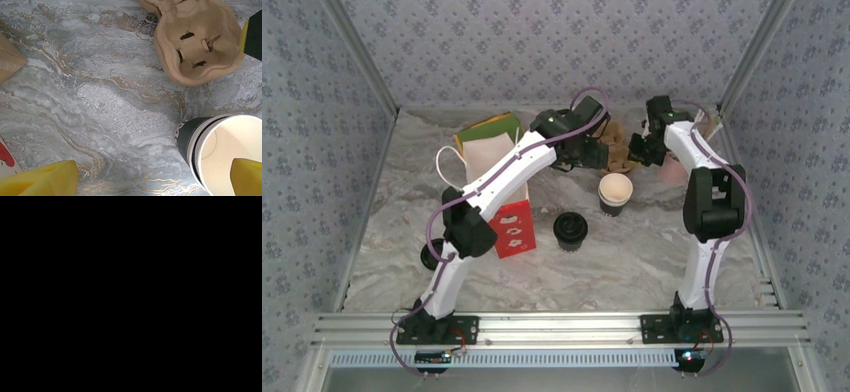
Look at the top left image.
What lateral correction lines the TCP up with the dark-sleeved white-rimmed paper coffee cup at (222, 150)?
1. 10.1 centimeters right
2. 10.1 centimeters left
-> 1
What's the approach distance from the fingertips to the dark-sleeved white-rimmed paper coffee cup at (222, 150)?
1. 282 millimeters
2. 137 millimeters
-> 2
